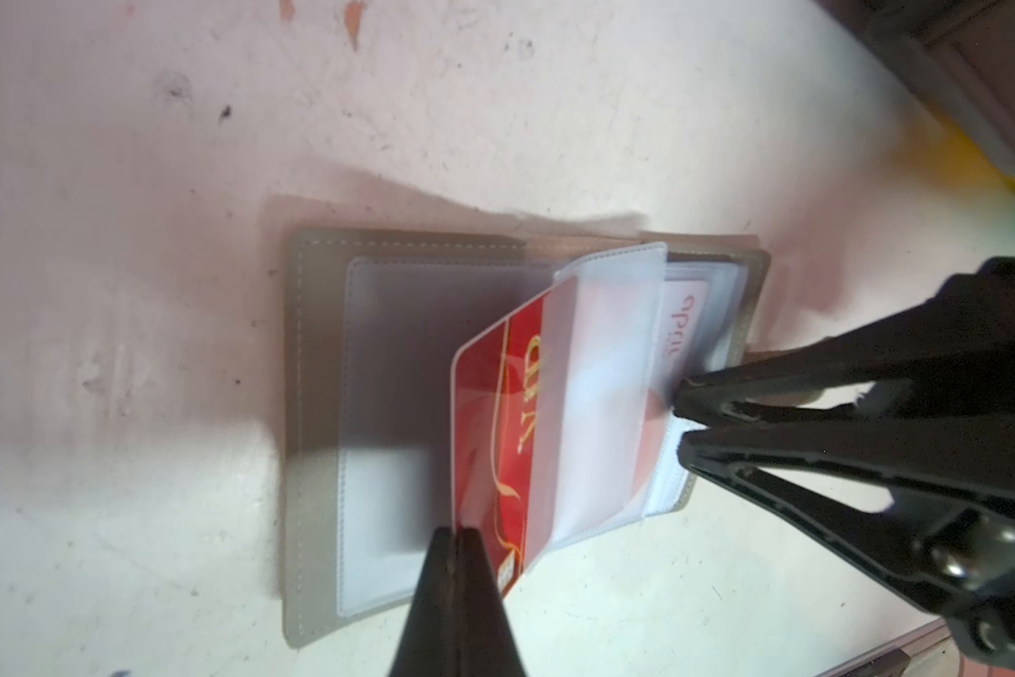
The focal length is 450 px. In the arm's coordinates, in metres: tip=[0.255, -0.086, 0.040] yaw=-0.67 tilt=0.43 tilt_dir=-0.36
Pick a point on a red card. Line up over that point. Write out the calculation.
Red card: at (493, 429)
Spot straight below the gripper: (403, 469)
Error right in the image ~ 0.018 m
Error up in the image ~ 0.017 m
Image right, in the arm's axes = (cos(yaw), sin(yaw)) = (cos(-0.67), sin(-0.67)) = (0.784, -0.621)
Image up, in the arm's axes = (-sin(yaw), cos(yaw)) = (0.621, 0.784)
Move = error right * image right + error up * image up = 0.018 * (0.784, -0.621) + 0.017 * (0.621, 0.784) = (0.025, 0.002) m
Target = tip + move = (0.255, -0.086) + (0.025, 0.002) = (0.280, -0.084) m
Distance to move = sqrt(0.025**2 + 0.002**2) = 0.025 m
Already lined up (within 0.02 m)? 0.025 >= 0.02, so no
